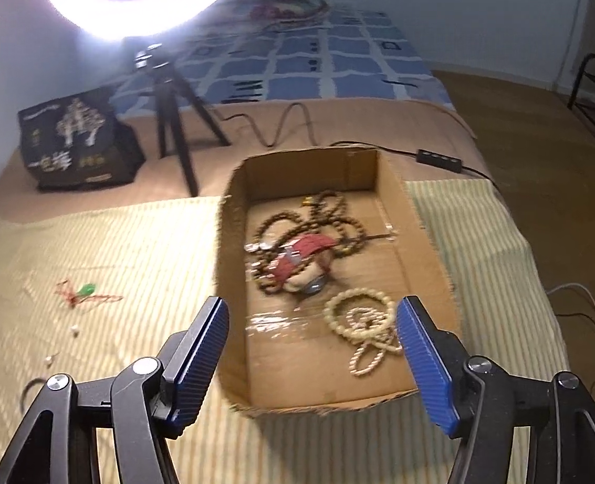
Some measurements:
Operator: Measure the straight-line distance from the green stone @ (86, 291) to the dark printed bag @ (75, 142).
(a) 812 millimetres
(b) 133 millimetres
(c) 244 millimetres
(d) 445 millimetres
Robot: (c) 244 millimetres
Operator: The shallow cardboard box @ (417, 236) further away than the switch @ (440, 158)?
(a) No
(b) Yes
Robot: (a) No
Operator: Given the green stone @ (86, 291) and the dark printed bag @ (75, 142), return the one farther from the camera.
(a) the green stone
(b) the dark printed bag
Robot: (b) the dark printed bag
Operator: Roughly how far is the switch @ (440, 158) from the shallow cardboard box @ (417, 236) in the actual scene?
(a) 41 millimetres
(b) 89 millimetres
(c) 19 millimetres
(d) 194 millimetres
Robot: (d) 194 millimetres
